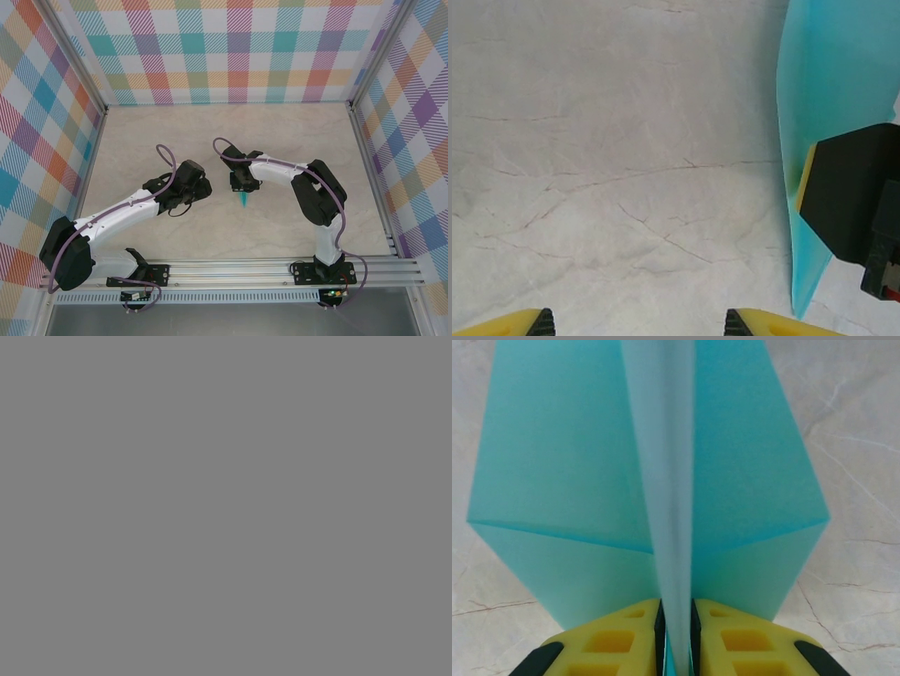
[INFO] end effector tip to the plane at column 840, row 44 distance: 213 mm
